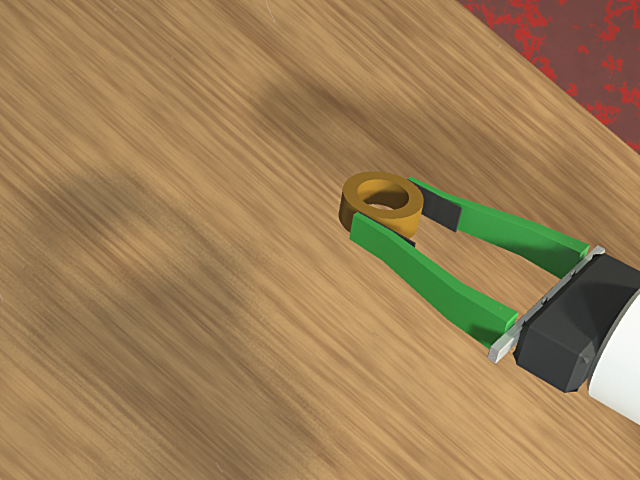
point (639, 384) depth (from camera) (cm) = 54
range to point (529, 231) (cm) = 63
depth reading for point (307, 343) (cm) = 80
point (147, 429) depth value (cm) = 77
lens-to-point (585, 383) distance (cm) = 83
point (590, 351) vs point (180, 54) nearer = point (590, 351)
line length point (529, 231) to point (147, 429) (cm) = 32
